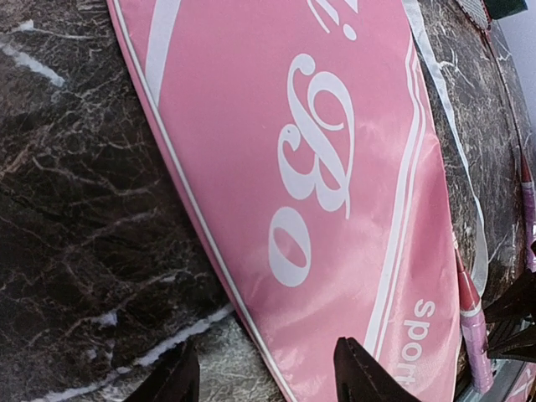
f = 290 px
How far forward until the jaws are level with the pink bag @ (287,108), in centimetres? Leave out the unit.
7.3
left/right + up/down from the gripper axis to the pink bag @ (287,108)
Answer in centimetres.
1.0 right, 7.4 up
